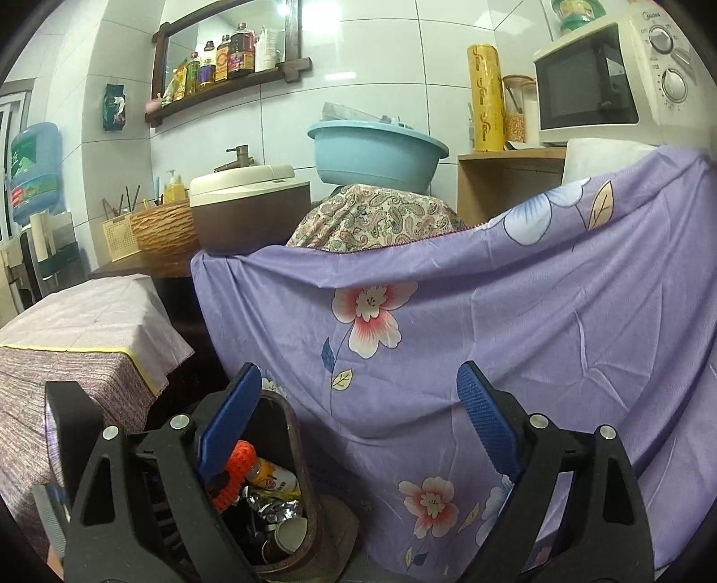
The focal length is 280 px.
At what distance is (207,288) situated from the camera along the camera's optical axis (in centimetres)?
55.4

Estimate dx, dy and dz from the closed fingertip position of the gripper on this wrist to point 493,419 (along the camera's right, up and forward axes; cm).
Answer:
(4.5, -0.8, -5.0)

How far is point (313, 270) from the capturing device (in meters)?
0.423

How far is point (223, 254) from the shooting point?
0.545 m

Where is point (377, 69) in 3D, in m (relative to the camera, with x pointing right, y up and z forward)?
(0.064, 0.759, 0.728)

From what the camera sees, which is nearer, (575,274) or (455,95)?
(575,274)

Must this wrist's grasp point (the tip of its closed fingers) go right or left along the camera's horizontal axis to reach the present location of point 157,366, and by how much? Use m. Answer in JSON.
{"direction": "left", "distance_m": 0.287}

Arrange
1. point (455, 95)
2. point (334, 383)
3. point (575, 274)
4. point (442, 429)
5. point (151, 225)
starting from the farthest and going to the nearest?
point (455, 95) → point (151, 225) → point (334, 383) → point (442, 429) → point (575, 274)

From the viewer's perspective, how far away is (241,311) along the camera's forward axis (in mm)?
545

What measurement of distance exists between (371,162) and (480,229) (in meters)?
0.358

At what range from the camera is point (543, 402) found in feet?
0.741

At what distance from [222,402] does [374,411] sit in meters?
0.338

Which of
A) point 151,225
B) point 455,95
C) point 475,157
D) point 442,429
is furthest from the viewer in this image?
point 455,95

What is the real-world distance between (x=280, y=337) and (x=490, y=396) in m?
0.471

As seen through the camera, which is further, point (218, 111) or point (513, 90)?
point (218, 111)

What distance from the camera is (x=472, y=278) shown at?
269 mm

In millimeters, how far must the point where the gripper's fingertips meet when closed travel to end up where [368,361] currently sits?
292

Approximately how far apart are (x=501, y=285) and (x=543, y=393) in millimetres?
125

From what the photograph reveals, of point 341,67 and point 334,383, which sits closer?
point 334,383

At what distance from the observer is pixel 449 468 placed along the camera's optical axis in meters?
0.353

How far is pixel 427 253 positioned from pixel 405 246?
0.134 ft

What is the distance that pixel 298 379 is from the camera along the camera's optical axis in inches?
19.59

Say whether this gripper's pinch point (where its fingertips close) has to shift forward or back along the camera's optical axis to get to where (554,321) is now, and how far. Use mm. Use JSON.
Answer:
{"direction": "forward", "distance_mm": 82}

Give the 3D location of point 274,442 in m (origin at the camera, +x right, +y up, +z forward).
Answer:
(-0.159, -0.286, 0.444)

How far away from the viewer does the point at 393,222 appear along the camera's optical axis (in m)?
0.499

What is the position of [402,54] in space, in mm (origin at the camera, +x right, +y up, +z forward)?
(151, 821, 693)

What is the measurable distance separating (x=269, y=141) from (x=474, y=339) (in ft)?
3.093
